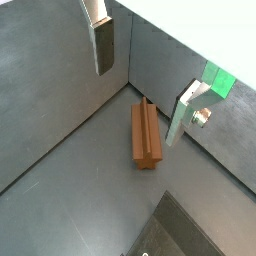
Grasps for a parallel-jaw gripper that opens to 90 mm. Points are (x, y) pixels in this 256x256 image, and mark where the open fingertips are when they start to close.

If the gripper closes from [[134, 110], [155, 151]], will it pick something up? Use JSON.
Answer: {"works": false, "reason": "slips"}

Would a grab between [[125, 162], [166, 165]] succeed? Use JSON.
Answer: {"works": false, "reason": "off_balance"}

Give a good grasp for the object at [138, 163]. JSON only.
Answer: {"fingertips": [[126, 134], [163, 134]]}

